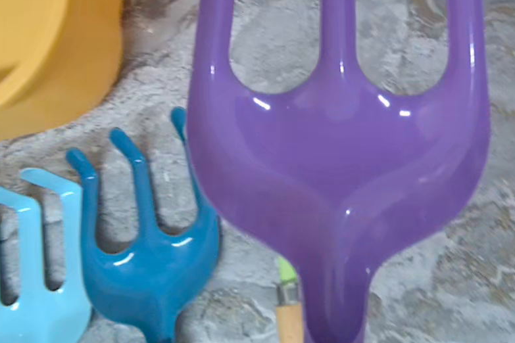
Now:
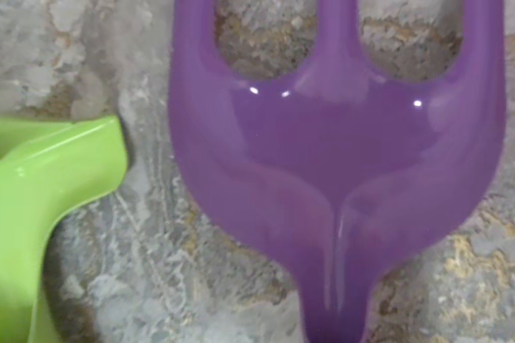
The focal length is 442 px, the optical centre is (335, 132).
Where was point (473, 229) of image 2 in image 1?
[509, 207]
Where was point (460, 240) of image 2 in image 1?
[503, 212]
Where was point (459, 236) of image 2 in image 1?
[502, 209]
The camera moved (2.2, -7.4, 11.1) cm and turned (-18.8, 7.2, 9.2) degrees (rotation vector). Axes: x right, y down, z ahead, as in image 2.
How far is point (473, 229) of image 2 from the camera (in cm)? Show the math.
Match in image 1: (509, 207)
Lens distortion: small, but non-square pixels can throw off triangulation
Estimated depth: about 11.2 cm
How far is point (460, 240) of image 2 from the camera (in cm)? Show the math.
Match in image 1: (503, 212)
Lens distortion: small, but non-square pixels can throw off triangulation
Estimated depth: about 11.2 cm
